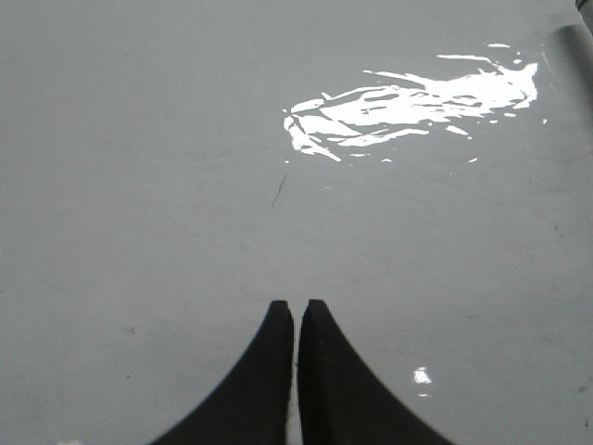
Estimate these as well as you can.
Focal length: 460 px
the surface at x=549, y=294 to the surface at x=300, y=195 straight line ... 11 cm
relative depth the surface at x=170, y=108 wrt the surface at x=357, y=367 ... 14 cm
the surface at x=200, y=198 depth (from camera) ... 21 cm
